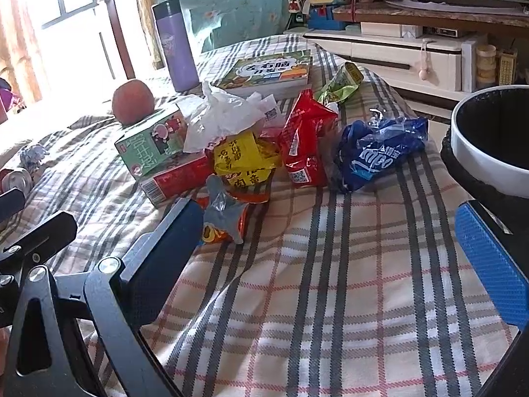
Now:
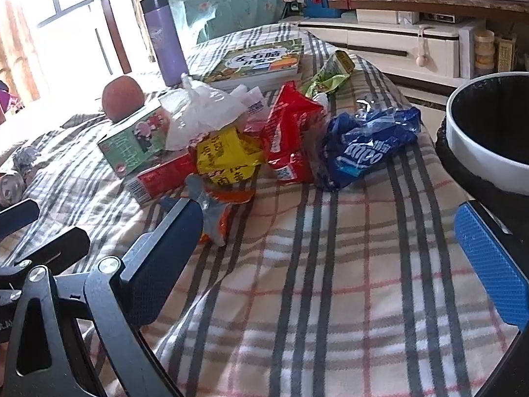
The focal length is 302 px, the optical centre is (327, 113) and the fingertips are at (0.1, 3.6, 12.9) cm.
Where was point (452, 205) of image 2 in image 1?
[455, 206]
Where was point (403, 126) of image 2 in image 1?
[412, 134]
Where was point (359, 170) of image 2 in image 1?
[371, 174]
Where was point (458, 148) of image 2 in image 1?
[463, 155]
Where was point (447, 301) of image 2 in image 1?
[454, 293]
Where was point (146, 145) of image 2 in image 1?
[163, 147]
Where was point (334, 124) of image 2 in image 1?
[350, 131]
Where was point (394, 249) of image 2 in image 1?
[404, 246]
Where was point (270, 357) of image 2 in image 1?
[288, 347]
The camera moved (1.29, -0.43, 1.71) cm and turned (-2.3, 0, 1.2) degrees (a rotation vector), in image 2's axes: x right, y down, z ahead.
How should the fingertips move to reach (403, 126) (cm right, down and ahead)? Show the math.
Match in image 1: (412, 134)
Lens distortion: small
Without the rotation = (412, 134) rotated by (2.3, 0, -1.2) degrees = (412, 120)
Disparity in x = 412 - 403 = 9 px, too small to triangulate
Depth ≈ 26.4 cm
Right of the camera ≈ 6.8 cm
Down from the camera ≈ 1.2 cm
Offset = (right, down, depth) - fingertips = (6.8, 1.2, 26.4) - (0.1, 3.6, 12.9) = (6.7, -2.4, 13.5) cm
Between the fingers? no
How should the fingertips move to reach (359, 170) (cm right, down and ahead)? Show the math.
Match in image 1: (371, 174)
Lens distortion: small
Without the rotation = (371, 174) rotated by (2.3, 0, -1.2) degrees = (372, 161)
Disparity in x = 372 - 359 = 13 px
Pixels from centre = 372 - 327 = 45 px
Depth = (focal length · move right - pixels from centre · move ahead) / disparity = (302 · 1.29 - 45 · 1.71) / 13 = (389.58 - 76.95) / 13 = 312.63 / 13 = 24.0 cm
Right of the camera ≈ 2.6 cm
Down from the camera ≈ 4.7 cm
Offset = (right, down, depth) - fingertips = (2.6, 4.7, 24.0) - (0.1, 3.6, 12.9) = (2.5, 1.1, 11.1) cm
Between the fingers? no
